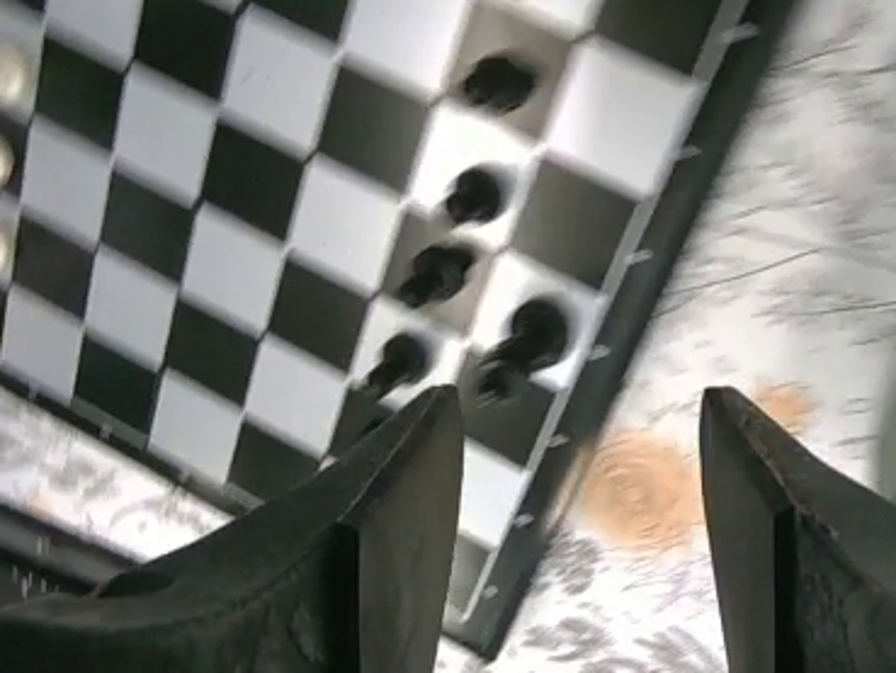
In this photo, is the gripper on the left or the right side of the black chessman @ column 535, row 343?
Right.
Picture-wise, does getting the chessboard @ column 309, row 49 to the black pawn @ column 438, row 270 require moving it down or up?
Down.
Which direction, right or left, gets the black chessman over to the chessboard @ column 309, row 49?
Left.
